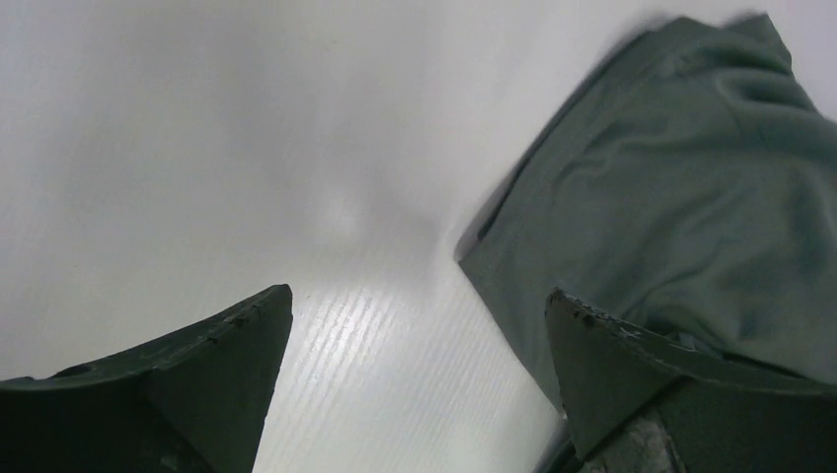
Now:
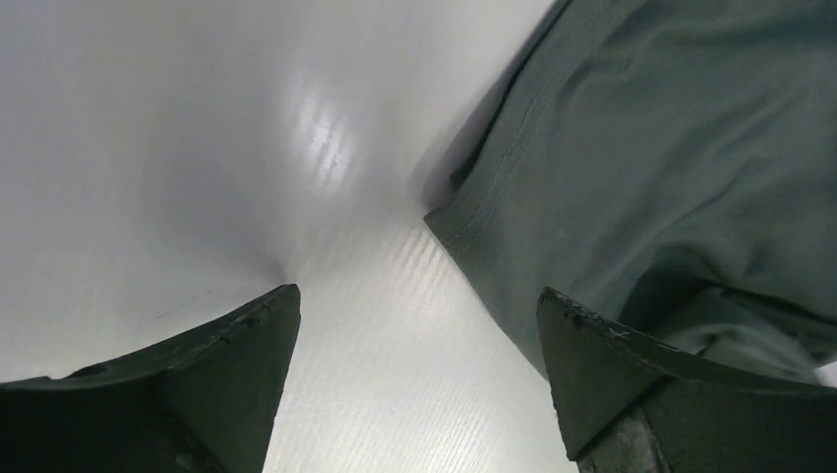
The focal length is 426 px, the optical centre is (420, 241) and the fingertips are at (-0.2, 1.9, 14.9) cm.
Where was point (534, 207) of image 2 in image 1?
[539, 261]
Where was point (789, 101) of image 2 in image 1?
[739, 197]
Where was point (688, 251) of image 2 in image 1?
[677, 313]
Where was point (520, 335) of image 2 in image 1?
[535, 366]
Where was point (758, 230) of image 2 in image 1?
[739, 300]
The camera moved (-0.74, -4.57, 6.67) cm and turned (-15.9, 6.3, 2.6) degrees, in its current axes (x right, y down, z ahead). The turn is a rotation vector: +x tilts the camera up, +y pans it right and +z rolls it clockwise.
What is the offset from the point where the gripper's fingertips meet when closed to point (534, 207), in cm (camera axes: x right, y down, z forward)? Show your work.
Same point in image 1: (539, 261)
Lens distortion: small
Without the rotation = (539, 261) rotated by (15.9, -6.3, -2.6) degrees = (490, 137)
Shift in y = 137 − 207 = -70 px
Pixels from centre = 137 − 241 = -104 px
Depth = (focal length × move down − pixels from centre × move ahead) ÷ shift = (426 × (-4.57) − (-104) × 6.67) ÷ (-70) = (-1946.82 − (-693.68)) ÷ (-70) = -1253.14 ÷ (-70) = 17.9 cm
Right of the camera = (x − centre x) × depth ÷ focal length = (534 − 420) × 17.9 ÷ 426 = 4.8 cm
Down from the camera = (y − centre y) × depth ÷ focal length = (207 − 241) × 17.9 ÷ 426 = -1.4 cm
From the fingertips = (right, down, depth) − fingertips = (4.8, -1.4, 17.9) − (-0.2, 1.9, 14.9) = (5.0, -3.3, 3.0) cm
Between the fingers? no
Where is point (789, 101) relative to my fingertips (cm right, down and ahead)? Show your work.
Same point in image 1: (739, 197)
Lens distortion: small
Without the rotation = (739, 197) rotated by (15.9, -6.3, -2.6) degrees = (686, 65)
Shift in x = 686 − 789 = -103 px
Pixels from centre = 686 − 420 = 266 px
Depth = (focal length × move right − pixels from centre × move ahead) ÷ shift = (426 × (-0.74) − 266 × 6.67) ÷ (-103) = (-315.24 − 1774.22) ÷ (-103) = -2089.46 ÷ (-103) = 20.3 cm
Right of the camera ≈ 17.8 cm
Down from the camera ≈ -6.8 cm
From the fingertips = (right, down, depth) − fingertips = (17.8, -6.8, 20.3) − (-0.2, 1.9, 14.9) = (18.0, -8.7, 5.4) cm
Between the fingers? no
